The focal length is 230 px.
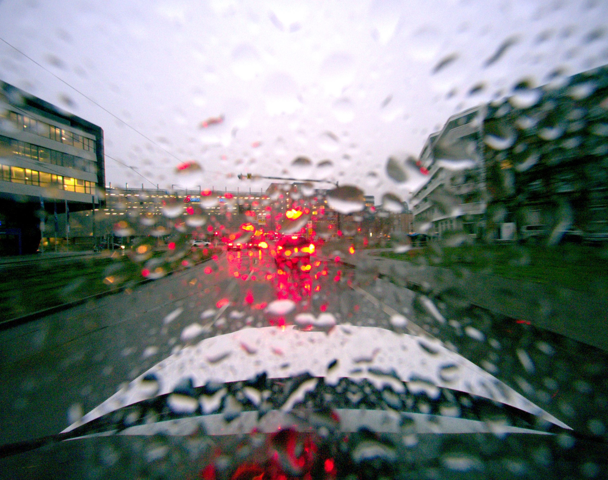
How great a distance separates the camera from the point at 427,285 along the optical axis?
650 cm

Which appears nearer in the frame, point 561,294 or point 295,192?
point 561,294

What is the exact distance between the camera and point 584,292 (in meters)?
4.94

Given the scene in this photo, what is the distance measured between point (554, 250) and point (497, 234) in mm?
20199

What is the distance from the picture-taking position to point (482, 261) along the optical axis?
31.4ft

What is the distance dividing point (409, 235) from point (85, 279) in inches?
1116

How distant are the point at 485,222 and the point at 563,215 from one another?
7.13 meters

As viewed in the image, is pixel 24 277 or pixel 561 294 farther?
pixel 24 277

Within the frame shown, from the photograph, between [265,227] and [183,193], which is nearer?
[183,193]

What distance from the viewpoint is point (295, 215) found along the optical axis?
30788 mm

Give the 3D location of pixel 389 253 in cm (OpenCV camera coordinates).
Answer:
(623, 114, 1734)

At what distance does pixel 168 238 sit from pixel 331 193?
71564 mm

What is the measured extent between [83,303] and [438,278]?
993 cm

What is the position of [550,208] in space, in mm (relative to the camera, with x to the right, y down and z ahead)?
(28554, -3526, 26801)

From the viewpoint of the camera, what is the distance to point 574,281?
578 centimetres

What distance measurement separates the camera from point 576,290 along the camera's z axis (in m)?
5.10

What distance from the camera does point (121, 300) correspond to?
19.5ft

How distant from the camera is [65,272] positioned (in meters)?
11.5

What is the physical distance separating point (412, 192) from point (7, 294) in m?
79.4

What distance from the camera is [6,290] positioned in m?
7.04

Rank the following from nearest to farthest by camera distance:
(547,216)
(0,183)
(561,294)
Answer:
(561,294)
(547,216)
(0,183)

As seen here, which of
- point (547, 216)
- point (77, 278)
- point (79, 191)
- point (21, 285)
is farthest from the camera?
point (79, 191)

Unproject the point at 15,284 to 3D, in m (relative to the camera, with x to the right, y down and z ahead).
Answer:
(-10.35, 1.60, 8.03)
